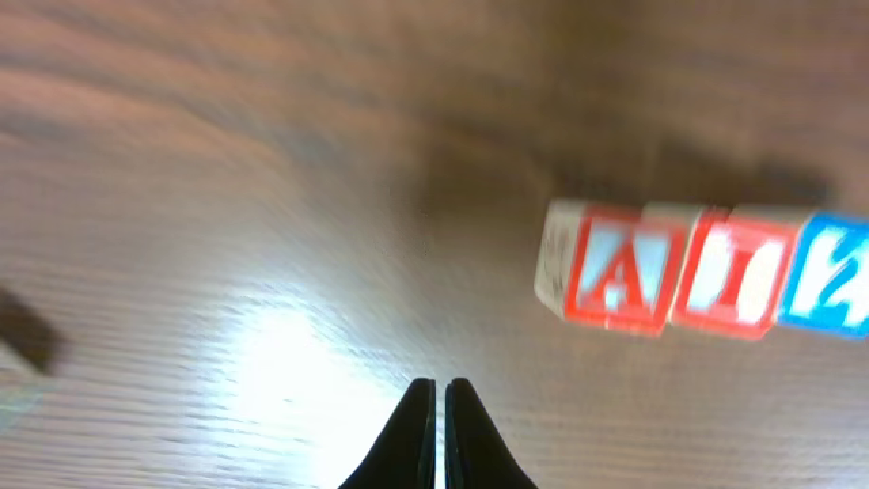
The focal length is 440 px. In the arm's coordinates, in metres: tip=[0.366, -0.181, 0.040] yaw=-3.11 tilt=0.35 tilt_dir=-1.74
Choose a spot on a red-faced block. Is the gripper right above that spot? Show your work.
Red-faced block: at (740, 250)
Spot straight below the gripper: (424, 330)
Offset right in the picture ≈ 0.081 m
Offset up in the picture ≈ 0.031 m
Picture right, in the arm's axes = (cos(yaw), sin(yaw)) = (cos(-3.11), sin(-3.11)) = (-1.000, -0.032)
Picture up, in the arm's axes = (-sin(yaw), cos(yaw)) = (0.032, -1.000)
Move = offset right * picture right + offset up * picture up = 0.081 * (-1.000, -0.032) + 0.031 * (0.032, -1.000) = (-0.080, -0.034) m
Goal = tip + move = (0.366, -0.181) + (-0.080, -0.034) = (0.286, -0.215) m
Distance to move = sqrt((-0.080)^2 + (-0.034)^2) = 0.087 m
Lined up (within 0.02 m)? 0.087 >= 0.02, so no
